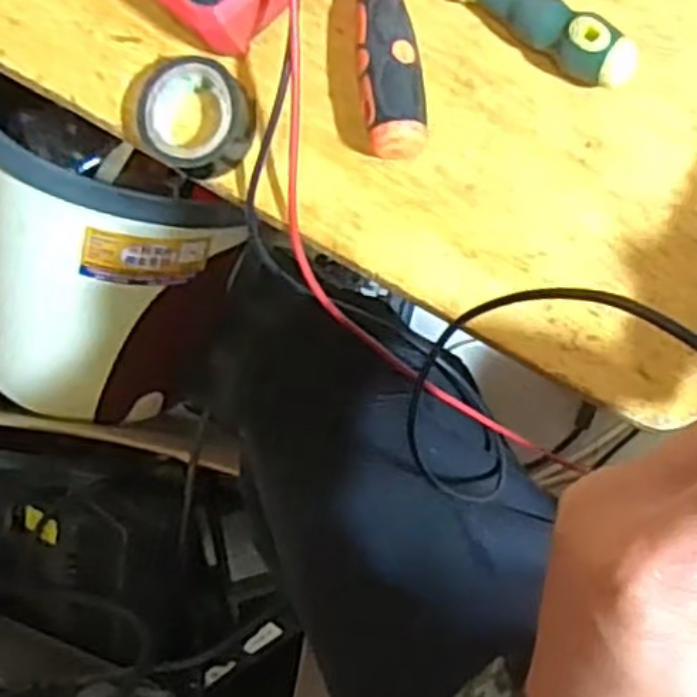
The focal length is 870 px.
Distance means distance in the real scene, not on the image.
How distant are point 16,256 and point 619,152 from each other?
560 millimetres

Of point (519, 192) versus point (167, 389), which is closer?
point (519, 192)

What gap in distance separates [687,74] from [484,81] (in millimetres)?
86

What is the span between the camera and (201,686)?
716 mm

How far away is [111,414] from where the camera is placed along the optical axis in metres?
0.86

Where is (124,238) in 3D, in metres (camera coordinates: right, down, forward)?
(-0.167, -0.086, 0.727)

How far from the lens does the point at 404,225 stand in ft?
1.22

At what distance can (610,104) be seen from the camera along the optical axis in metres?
0.35

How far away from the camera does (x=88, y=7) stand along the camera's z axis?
0.42m

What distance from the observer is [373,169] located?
37.7 centimetres

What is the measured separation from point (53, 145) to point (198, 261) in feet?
0.45

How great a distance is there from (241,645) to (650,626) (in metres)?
0.55

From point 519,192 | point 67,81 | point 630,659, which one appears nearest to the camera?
point 630,659

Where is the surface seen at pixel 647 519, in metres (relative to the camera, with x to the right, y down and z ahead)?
(0.075, 0.043, 0.209)

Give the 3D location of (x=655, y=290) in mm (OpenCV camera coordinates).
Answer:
(124, -23, 337)

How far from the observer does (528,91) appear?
364 mm

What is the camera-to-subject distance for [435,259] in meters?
0.36

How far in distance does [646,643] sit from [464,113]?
0.787 ft

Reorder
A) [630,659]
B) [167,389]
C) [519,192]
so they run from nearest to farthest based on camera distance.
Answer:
1. [630,659]
2. [519,192]
3. [167,389]

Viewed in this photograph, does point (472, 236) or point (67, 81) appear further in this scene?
point (67, 81)

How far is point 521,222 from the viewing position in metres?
0.36

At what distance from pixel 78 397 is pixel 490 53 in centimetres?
57.5
